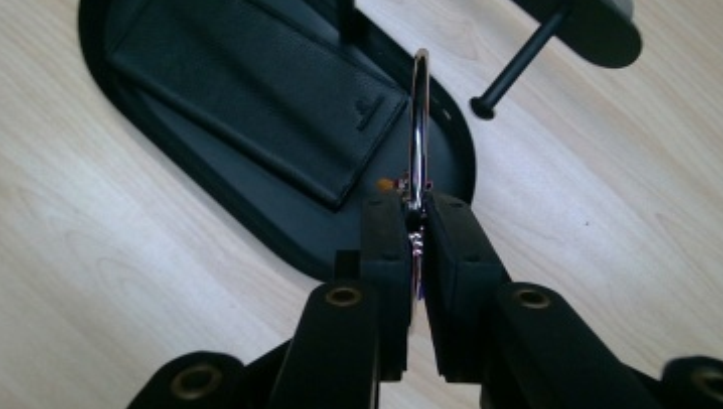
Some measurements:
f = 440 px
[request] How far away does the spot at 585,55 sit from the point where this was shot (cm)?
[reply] It's roughly 14.0 cm from the lens.
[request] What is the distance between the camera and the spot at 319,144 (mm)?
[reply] Around 298 mm.
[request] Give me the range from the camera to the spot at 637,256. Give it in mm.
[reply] That's 309 mm.
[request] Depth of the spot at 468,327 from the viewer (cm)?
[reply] 8.0 cm, roughly.
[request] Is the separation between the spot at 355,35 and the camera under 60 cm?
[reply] Yes.
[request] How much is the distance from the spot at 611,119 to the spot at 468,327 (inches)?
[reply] The distance is about 11.7 in.
